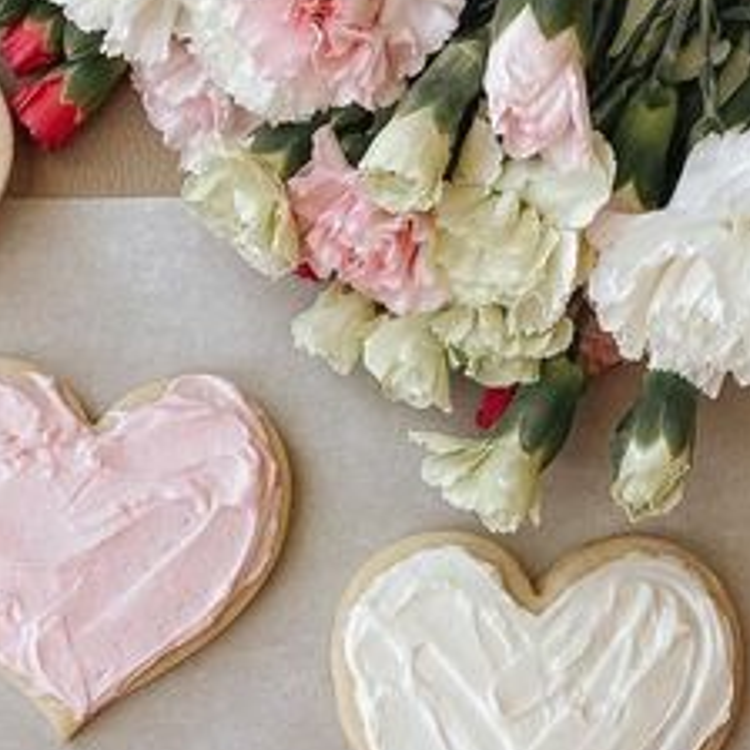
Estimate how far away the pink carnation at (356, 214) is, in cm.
63.5
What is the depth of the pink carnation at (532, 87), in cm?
61.1
